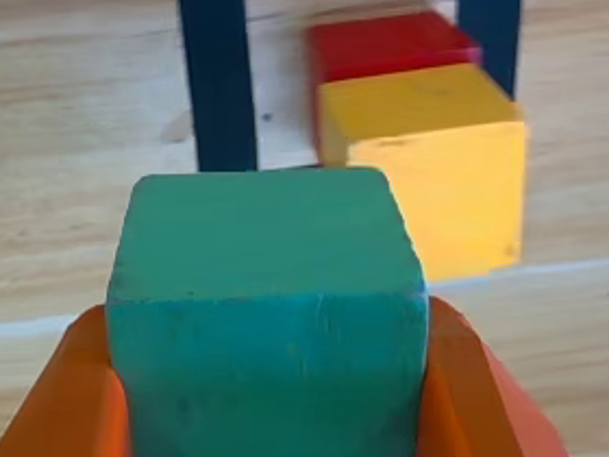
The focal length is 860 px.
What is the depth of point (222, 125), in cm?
26.9
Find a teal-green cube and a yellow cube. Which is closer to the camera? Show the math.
Teal-green cube: pixel (266, 307), depth ≈ 11.1 cm
Yellow cube: pixel (440, 129), depth ≈ 18.9 cm
Comparison: 11.1 < 18.9
Closer: teal-green cube
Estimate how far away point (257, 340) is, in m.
0.113
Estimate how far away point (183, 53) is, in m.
0.257
